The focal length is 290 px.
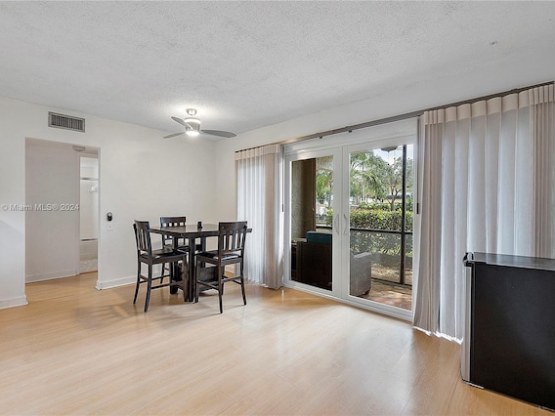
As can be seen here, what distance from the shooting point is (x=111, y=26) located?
1.97 metres

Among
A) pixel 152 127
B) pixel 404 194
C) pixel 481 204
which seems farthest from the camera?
pixel 152 127

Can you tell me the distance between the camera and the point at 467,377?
6.80 feet

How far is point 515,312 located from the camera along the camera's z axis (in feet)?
6.42

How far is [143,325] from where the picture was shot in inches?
112

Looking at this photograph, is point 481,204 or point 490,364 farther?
point 481,204

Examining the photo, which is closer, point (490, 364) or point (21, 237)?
point (490, 364)

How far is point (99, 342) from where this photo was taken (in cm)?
250

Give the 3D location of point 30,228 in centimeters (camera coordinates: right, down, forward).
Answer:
(-392, 32, 446)

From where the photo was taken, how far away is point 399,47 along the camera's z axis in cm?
229

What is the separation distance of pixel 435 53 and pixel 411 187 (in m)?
1.27

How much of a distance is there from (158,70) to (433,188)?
278 centimetres

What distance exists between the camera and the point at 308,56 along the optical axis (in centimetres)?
240

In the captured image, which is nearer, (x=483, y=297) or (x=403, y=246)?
(x=483, y=297)

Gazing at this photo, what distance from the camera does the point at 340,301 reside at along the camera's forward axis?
3.69 metres

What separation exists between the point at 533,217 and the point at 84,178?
7648 millimetres

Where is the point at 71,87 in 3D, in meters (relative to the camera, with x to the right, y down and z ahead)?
(-2.17, -1.27, 2.98)

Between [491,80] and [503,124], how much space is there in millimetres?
424

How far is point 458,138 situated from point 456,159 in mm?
192

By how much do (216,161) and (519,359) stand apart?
4853 mm

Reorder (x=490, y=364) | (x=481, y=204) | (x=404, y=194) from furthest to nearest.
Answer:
(x=404, y=194) > (x=481, y=204) > (x=490, y=364)

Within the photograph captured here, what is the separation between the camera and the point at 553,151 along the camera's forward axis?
87.8 inches

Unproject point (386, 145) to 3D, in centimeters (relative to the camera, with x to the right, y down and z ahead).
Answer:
(122, -70, 332)
